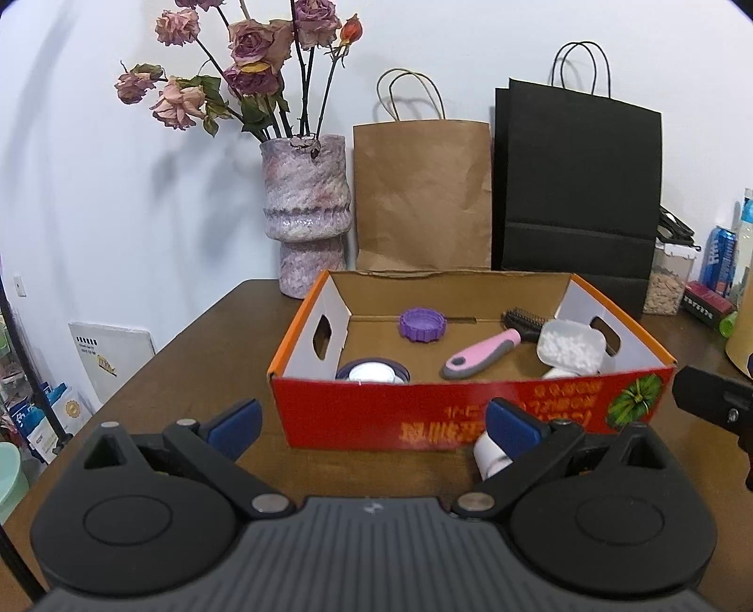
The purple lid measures 5.7 centimeters across.
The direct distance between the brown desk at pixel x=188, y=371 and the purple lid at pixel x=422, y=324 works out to 27.7 centimeters.
